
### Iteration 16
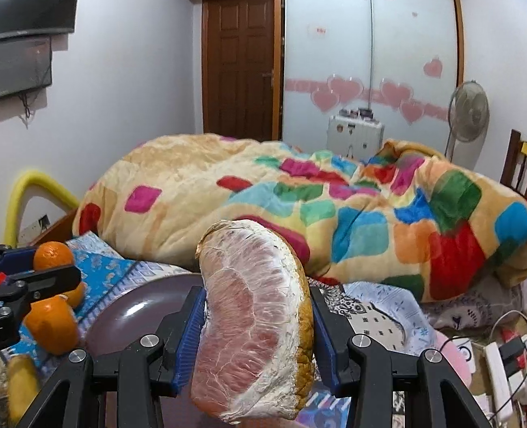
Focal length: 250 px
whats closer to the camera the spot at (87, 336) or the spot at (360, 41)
The spot at (87, 336).

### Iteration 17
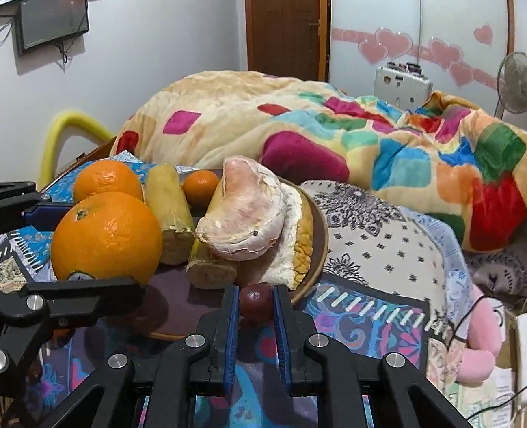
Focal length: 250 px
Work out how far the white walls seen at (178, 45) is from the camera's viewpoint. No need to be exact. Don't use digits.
Five feet.
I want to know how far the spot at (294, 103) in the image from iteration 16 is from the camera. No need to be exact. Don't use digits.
Six feet.
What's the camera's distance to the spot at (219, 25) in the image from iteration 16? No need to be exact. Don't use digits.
Seven feet.
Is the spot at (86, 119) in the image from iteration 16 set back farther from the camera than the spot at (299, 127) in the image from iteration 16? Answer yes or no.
No.
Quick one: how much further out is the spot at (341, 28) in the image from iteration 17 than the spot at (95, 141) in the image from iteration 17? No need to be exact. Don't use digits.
One foot.
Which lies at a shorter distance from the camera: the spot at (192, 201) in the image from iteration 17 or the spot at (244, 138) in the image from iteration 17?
The spot at (192, 201) in the image from iteration 17.
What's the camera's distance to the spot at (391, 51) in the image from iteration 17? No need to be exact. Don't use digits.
Five feet.
